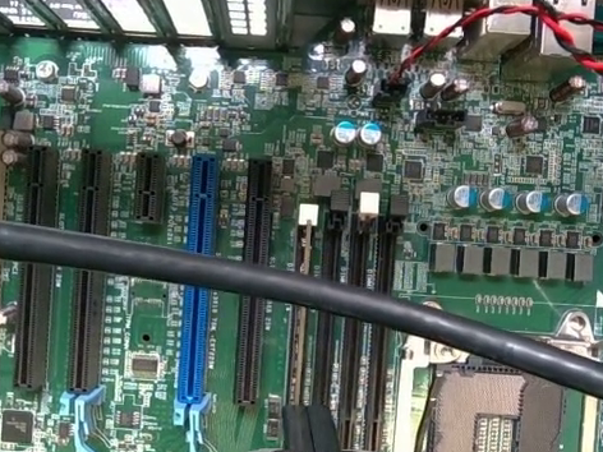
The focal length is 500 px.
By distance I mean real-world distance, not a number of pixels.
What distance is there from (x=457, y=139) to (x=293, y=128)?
0.063 meters

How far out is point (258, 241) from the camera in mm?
183

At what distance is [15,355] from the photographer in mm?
177

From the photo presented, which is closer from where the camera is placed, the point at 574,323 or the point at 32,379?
the point at 32,379

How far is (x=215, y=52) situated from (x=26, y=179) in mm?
85

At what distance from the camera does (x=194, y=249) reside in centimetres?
18.0

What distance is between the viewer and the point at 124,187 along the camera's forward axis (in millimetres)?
189

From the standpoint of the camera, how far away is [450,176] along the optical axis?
0.196 meters

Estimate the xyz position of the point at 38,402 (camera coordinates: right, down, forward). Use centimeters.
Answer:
(-10.1, 6.8, 18.6)

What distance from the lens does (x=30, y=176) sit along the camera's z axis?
176 mm

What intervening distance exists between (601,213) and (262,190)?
0.131 m

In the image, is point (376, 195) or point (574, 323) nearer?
point (376, 195)

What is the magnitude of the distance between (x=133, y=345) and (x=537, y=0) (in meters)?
0.167

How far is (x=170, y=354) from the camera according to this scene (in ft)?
0.621

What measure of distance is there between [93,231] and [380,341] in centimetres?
11.4

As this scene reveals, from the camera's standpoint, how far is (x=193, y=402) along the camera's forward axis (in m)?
0.179

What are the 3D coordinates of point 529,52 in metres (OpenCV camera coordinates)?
(0.077, -0.059, 0.175)

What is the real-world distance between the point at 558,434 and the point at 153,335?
15.9 cm

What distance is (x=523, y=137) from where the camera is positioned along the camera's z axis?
198 mm

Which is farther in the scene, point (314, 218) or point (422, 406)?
point (422, 406)

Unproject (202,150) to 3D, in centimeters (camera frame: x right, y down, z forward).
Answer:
(-3.8, -2.9, 19.1)
